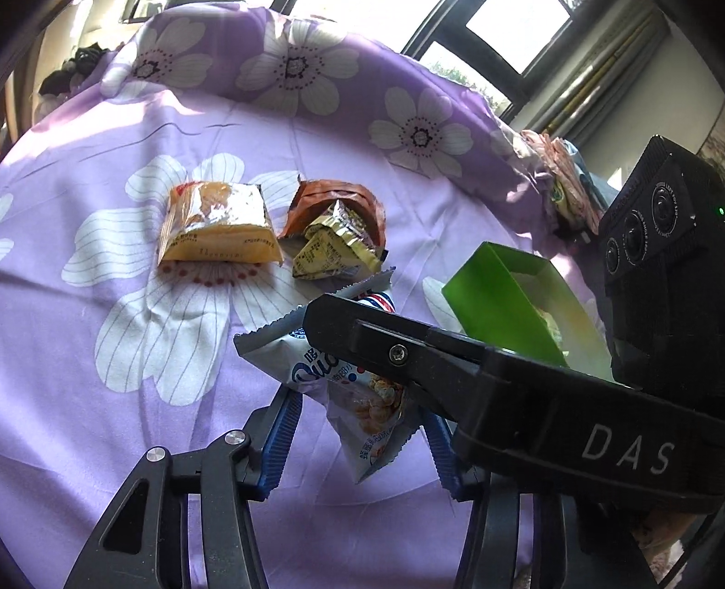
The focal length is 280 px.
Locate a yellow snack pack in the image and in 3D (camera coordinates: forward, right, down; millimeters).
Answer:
(217, 226), at (160, -92, -44)

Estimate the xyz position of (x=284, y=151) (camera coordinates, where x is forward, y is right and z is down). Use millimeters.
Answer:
(312, -97, -179)

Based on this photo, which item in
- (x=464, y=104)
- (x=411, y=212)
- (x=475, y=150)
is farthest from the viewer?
(x=475, y=150)

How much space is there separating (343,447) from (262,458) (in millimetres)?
43

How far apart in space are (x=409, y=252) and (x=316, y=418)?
0.198 meters

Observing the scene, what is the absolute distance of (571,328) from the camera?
314 mm

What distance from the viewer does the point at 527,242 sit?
581 millimetres

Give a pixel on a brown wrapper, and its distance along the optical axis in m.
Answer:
(320,198), 0.210 m

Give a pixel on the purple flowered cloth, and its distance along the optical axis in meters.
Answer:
[134, 327], 0.120 meters

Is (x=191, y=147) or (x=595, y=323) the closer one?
(x=191, y=147)

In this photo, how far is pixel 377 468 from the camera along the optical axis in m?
0.099

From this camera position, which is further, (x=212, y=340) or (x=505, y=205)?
(x=505, y=205)

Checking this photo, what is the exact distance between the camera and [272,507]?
98 millimetres

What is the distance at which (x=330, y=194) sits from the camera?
8.34 inches

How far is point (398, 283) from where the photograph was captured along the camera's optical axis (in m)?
0.248

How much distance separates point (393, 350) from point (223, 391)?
0.106 metres

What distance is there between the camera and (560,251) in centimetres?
71.7

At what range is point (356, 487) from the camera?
0.123 meters

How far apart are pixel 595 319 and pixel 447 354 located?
843 mm

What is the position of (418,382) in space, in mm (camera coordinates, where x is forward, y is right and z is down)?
(62, 13, 20)

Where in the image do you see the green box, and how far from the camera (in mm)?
[492,295], 227 mm
